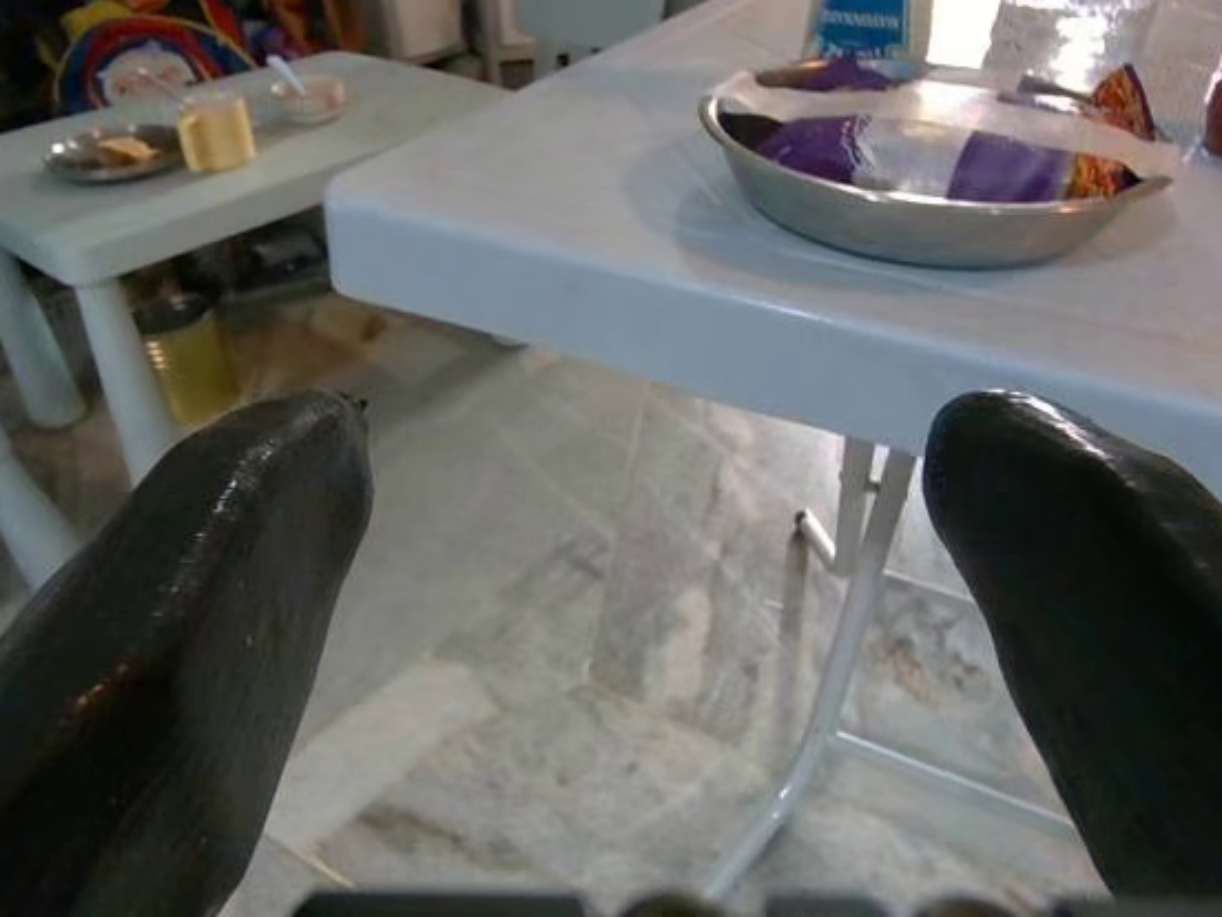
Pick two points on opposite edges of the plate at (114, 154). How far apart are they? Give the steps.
Real size ≈ 16.6 cm
Endpoints: (45, 164), (178, 145)
Size in pixels = √((178 − 45)² + (164 − 145)²) = 134 px
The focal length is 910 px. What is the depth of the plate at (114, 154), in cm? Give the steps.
Depth = focal length × real size / size in pixels = 910 × 16.6 / 134 = 112.7 cm
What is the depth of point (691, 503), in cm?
129.8
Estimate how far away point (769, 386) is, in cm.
29.1
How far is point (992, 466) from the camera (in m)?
0.090
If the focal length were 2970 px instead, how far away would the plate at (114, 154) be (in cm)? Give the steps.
Depth = focal length × real size / size in pixels = 2970 × 16.6 / 134 = 367.9 cm
